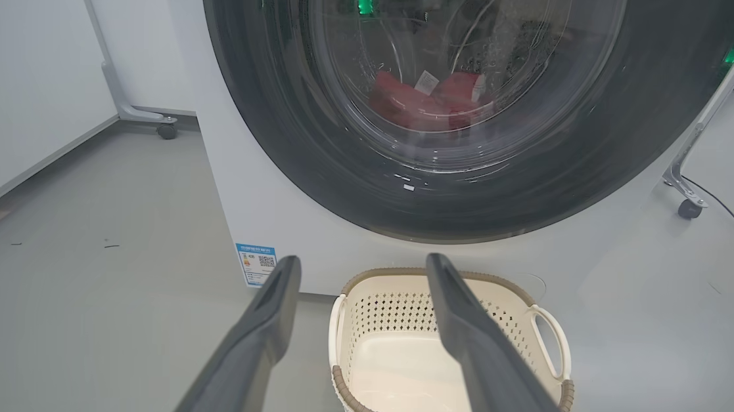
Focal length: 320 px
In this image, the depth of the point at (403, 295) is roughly 19 inches.
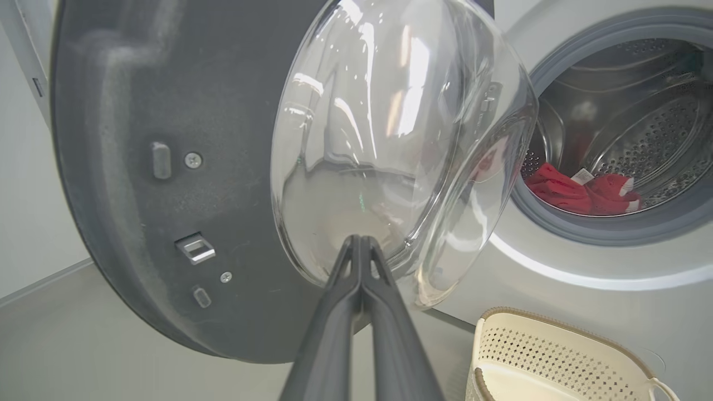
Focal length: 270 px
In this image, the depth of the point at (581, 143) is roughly 25 inches.
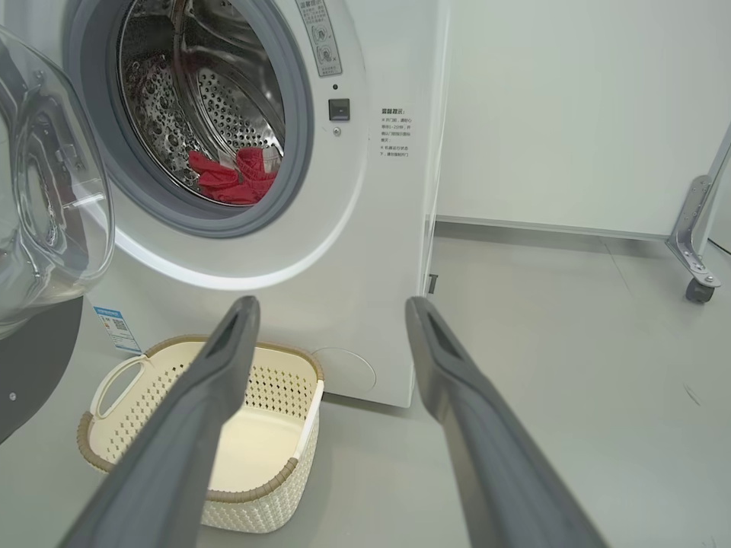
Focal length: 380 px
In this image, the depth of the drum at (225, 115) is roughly 29 inches.
